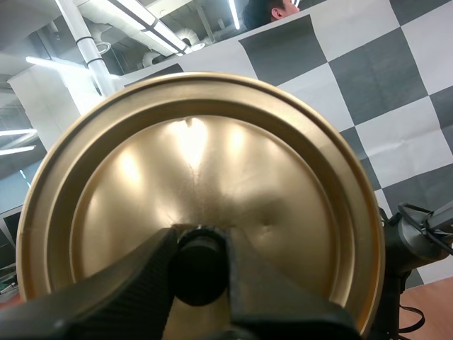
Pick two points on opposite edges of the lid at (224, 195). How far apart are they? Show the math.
Real size ~ 17.7 cm
Edges: (35, 177), (377, 211)
Size in the image = sqrt((377 - 35)**2 + (211 - 177)**2) = 344 px
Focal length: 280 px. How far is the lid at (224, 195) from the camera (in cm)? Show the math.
Distance from the camera = focal length * real size / size in the image = 280 * 17.7 / 344 = 14.4 cm
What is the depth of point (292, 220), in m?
0.15
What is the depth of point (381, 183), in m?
0.63
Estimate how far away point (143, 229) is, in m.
0.14
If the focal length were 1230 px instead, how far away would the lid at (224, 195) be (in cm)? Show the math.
Distance from the camera = focal length * real size / size in the image = 1230 * 17.7 / 344 = 63.3 cm
